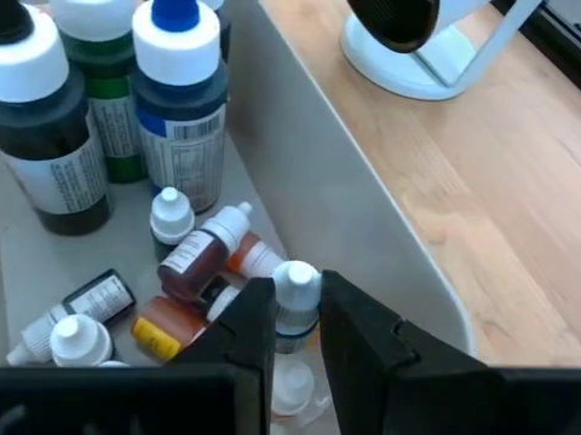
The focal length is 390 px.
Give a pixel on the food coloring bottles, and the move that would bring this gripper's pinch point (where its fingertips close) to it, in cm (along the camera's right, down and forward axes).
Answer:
[110, 121], offset (-7.5, -5.9, 4.8)

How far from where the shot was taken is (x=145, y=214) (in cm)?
18.8

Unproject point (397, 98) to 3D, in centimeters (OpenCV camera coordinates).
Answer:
(7.2, -8.1, 27.7)

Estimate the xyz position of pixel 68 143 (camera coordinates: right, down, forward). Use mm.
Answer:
(-74, -25, 126)

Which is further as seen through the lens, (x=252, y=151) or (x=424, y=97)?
(x=424, y=97)

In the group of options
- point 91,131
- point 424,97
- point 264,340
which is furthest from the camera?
point 424,97

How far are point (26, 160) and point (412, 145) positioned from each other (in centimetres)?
21.0

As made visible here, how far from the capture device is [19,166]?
129 mm

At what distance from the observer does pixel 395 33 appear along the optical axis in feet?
0.795

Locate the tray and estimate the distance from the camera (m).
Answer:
[377, 230], 0.131 m

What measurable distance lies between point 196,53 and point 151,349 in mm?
108

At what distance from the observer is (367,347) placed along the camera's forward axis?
0.069 meters

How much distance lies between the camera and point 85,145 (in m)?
0.134

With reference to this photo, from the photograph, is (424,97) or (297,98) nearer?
(297,98)

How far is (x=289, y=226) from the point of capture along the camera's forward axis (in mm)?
184

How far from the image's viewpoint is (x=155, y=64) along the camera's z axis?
0.120 meters

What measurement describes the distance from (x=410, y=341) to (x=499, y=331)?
15.4 centimetres

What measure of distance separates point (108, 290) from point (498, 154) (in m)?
0.246

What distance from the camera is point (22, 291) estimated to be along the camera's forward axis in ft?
0.516
